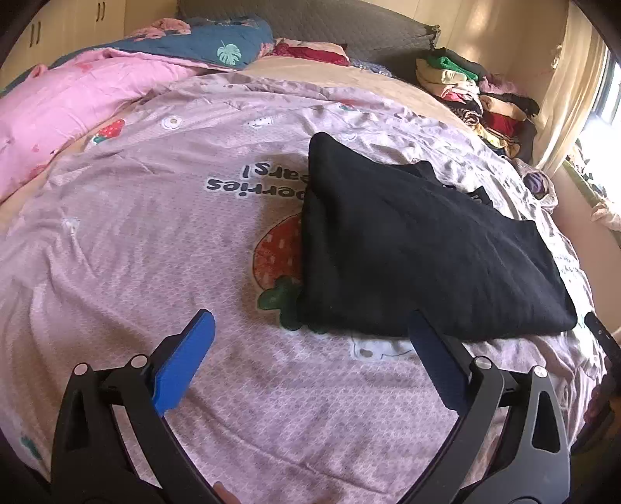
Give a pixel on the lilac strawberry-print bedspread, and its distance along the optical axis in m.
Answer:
[174,240], 0.182 m

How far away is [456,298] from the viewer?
17.6 cm

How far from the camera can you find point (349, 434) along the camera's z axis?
111 mm

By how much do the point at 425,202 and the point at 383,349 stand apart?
0.574 ft

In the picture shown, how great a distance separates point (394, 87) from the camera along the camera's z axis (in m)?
0.992

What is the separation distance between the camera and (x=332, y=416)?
0.117 metres

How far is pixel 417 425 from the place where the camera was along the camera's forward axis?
0.380 feet

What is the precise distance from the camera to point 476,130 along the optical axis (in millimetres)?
1190

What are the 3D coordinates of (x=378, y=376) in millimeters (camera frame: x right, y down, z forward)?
(45, 84, 135)

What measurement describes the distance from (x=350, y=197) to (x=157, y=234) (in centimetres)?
17.6

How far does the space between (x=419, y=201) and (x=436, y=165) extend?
0.215 meters

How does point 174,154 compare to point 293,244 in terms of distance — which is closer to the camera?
point 293,244

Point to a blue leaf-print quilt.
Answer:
(202, 42)

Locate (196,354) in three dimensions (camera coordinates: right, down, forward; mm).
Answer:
(-49, 46, 88)

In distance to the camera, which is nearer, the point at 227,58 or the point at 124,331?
the point at 124,331

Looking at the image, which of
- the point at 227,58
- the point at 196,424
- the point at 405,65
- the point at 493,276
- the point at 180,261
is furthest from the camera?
the point at 405,65

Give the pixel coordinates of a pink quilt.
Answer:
(58,108)

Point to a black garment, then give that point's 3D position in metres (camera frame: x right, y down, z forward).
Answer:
(419, 252), at (0.096, 0.005, 0.193)

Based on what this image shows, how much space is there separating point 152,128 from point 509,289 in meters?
0.520

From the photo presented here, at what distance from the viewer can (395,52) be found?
4.318ft

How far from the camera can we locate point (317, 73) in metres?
0.824
